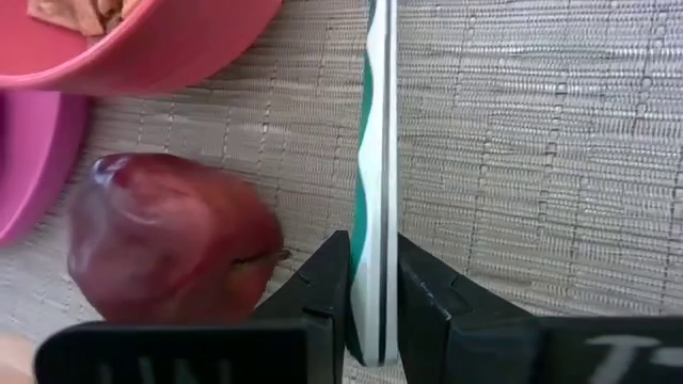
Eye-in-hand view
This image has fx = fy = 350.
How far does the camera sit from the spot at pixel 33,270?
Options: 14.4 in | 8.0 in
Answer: 8.0 in
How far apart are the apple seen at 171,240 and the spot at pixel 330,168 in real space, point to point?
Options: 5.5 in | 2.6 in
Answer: 2.6 in
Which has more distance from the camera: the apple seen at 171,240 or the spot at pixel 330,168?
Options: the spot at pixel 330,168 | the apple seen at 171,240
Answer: the spot at pixel 330,168
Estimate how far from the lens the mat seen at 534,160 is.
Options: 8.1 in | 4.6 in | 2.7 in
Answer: 4.6 in
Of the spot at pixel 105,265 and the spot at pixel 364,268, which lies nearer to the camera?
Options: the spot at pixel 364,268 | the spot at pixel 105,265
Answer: the spot at pixel 364,268
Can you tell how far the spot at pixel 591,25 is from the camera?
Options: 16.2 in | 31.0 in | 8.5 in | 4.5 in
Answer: 4.5 in
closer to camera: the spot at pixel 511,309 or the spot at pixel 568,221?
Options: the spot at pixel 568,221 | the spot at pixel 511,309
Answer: the spot at pixel 511,309
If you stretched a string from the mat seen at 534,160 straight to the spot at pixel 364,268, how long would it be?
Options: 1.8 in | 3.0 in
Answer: 3.0 in
